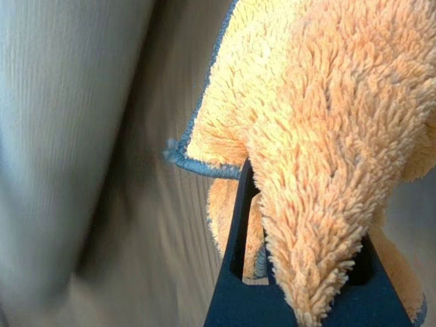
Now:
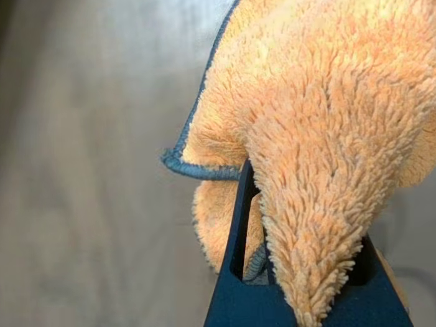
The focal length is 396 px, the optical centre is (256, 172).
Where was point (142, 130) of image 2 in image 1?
out of view
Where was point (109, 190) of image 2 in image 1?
hidden
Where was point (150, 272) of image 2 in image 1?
hidden
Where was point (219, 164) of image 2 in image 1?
moved
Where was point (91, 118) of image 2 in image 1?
out of view
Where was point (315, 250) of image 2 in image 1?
moved
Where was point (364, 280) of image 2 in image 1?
on the gripper
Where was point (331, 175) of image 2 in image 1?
moved
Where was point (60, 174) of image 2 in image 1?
hidden
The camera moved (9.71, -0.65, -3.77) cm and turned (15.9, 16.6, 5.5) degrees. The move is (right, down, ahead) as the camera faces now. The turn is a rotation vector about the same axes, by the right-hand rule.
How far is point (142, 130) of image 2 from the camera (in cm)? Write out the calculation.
Same point in image 1: out of view, so can't triangulate
Depth by eye: about 28.2 cm
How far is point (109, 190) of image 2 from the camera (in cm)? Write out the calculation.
Same point in image 1: hidden, so can't triangulate
Depth by eye: about 30.2 cm
